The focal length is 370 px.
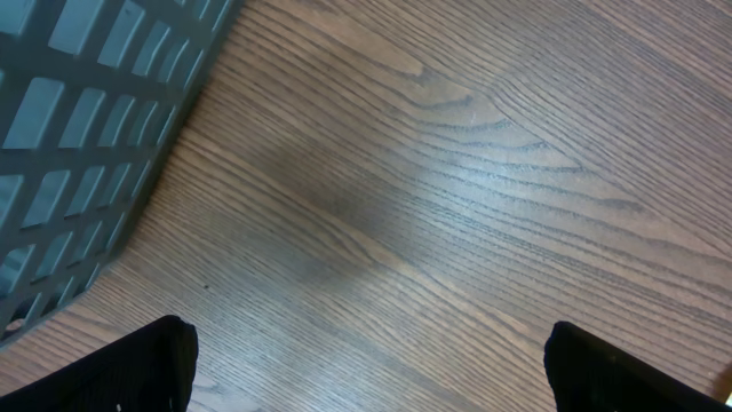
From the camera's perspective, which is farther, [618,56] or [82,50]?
[618,56]

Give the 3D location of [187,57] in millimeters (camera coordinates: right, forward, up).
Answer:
(-99, 201, 81)

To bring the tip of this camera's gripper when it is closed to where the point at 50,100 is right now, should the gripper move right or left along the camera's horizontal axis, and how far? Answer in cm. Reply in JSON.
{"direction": "left", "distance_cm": 10.9}

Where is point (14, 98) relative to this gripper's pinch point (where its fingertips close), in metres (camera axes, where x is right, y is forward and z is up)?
(-0.109, 0.019, 0.067)

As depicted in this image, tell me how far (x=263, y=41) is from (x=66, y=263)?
18.0 centimetres

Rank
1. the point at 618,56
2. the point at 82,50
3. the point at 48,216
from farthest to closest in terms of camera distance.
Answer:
1. the point at 618,56
2. the point at 48,216
3. the point at 82,50

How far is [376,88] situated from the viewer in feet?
0.852

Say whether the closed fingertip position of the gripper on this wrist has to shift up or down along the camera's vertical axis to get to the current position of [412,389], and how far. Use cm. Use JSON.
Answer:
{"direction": "down", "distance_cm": 10.8}

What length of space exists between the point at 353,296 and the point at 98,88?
199mm

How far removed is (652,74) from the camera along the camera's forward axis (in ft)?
0.836

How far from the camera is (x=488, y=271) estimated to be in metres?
0.274

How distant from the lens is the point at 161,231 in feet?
0.902

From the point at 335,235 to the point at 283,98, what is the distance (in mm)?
104

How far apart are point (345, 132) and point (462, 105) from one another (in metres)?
0.084

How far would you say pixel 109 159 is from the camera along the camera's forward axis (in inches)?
7.07

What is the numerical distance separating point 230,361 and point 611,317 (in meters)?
0.292

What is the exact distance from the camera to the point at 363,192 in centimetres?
26.9

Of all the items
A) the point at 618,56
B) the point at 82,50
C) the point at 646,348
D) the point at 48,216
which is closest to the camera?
the point at 82,50

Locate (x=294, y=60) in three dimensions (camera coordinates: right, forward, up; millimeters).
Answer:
(-51, 258, 102)

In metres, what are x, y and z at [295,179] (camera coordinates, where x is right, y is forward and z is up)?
(-0.052, 0.268, 0.020)

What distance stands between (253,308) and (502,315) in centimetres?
18.8

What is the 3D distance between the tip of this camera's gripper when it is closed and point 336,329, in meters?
0.197

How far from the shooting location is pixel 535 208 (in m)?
0.268

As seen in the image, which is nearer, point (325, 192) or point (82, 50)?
point (82, 50)

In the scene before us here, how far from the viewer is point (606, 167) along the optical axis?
0.263 metres

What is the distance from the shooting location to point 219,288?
27.9 centimetres

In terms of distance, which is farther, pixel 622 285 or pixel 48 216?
pixel 622 285
